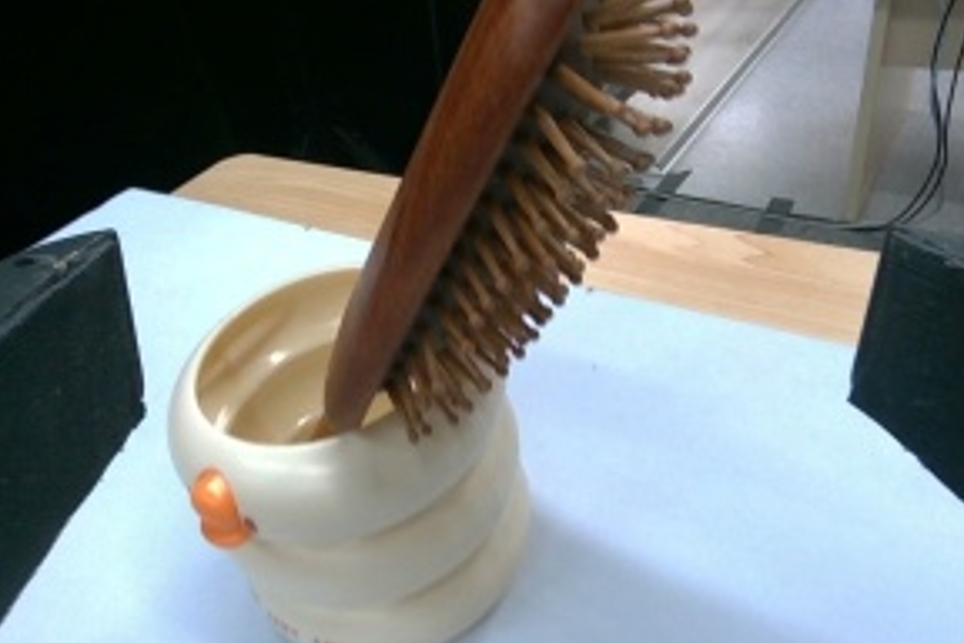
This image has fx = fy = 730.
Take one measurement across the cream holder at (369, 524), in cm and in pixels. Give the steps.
Real span ≈ 12.6 cm
Edge pixels: (237, 314), (480, 617)
Apparent span = √((480 - 237)² + (617 - 314)²) = 388 px
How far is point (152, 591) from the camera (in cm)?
27.5
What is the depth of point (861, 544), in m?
0.239
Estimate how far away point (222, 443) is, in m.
0.193
